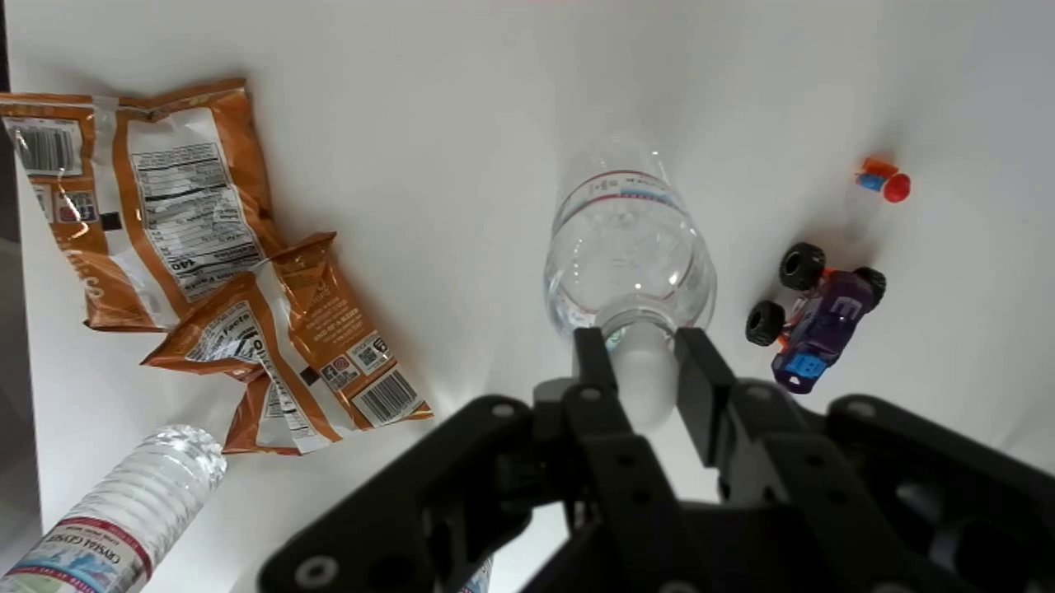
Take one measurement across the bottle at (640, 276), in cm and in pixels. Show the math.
Real size ≈ 6.0 cm
Edges: (553, 322), (704, 243)
Size in the image = √((704 − 553)² + (322 − 243)²) = 170 px
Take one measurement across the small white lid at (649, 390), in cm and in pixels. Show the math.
Real size ≈ 3.0 cm
Edges: (634, 323), (658, 427)
Size in the image = √((658 − 634)² + (427 − 323)²) = 107 px
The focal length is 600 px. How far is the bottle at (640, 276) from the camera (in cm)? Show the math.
Distance = focal length × real size / size in the image = 600 × 6.0 / 170 = 21.2 cm
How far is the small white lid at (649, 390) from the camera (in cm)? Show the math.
Distance = focal length × real size / size in the image = 600 × 3.0 / 107 = 16.8 cm
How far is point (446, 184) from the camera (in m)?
0.35
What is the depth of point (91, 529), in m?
0.35
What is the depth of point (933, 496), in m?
0.11
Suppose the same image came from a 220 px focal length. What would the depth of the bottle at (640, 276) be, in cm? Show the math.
Distance = focal length × real size / size in the image = 220 × 6.0 / 170 = 7.8 cm
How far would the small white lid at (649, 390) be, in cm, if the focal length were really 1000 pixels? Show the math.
Distance = focal length × real size / size in the image = 1000 × 3.0 / 107 = 28.0 cm
